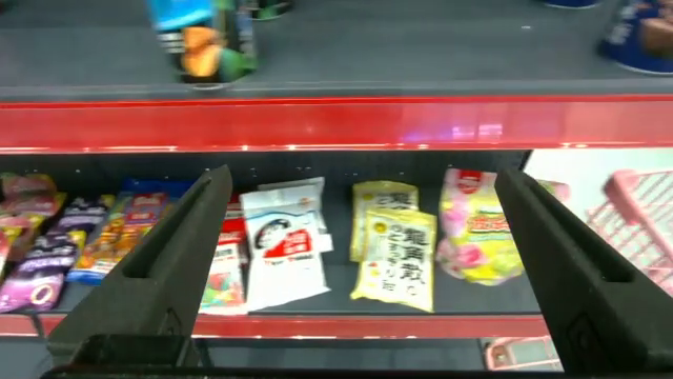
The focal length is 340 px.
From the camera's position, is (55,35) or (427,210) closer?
(55,35)

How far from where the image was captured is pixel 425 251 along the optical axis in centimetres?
62.6

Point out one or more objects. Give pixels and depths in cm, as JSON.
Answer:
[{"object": "cart", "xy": [641, 227], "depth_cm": 45.1}]

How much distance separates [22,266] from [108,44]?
55.0cm

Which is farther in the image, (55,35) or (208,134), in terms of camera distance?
(55,35)

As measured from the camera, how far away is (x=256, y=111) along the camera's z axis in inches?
10.39

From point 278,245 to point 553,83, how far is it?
0.48 m

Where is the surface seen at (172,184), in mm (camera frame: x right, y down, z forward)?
(-344, -16, 728)

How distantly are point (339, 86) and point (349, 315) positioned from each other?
1.395 ft

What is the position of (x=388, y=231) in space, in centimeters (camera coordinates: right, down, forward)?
(9.8, 7.3, 65.0)

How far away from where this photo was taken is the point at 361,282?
23.28 inches

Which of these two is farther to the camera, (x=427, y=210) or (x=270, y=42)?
(x=427, y=210)

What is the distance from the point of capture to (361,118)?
266 millimetres

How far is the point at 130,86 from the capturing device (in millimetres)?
271

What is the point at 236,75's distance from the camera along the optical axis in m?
0.27

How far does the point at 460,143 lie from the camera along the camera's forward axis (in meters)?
0.27

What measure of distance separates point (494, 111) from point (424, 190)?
1.604 feet

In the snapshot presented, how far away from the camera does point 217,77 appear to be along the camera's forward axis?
0.26 metres
